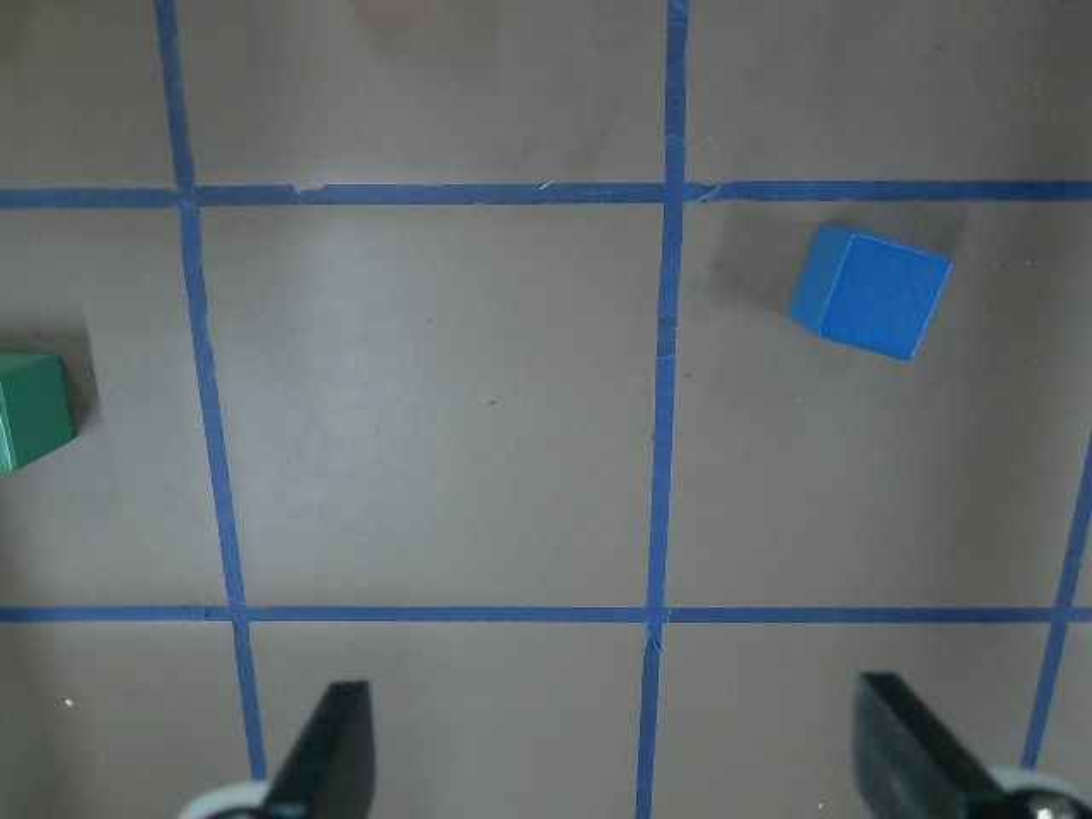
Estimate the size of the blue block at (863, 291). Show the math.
Real span ≈ 6.3 cm
Opposite edges: (803, 273), (934, 312)
Span in pixels = √((934 - 803)² + (312 - 273)²) = 137 px
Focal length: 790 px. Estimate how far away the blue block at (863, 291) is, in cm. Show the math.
Distance = focal length · real span / span in pixels = 790 · 6.3 / 137 = 36.3 cm
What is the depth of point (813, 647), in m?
0.469
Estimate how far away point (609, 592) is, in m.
0.461
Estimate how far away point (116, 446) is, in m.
0.438
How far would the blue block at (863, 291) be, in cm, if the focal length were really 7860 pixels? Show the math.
Distance = focal length · real span / span in pixels = 7860 · 6.3 / 137 = 361.4 cm
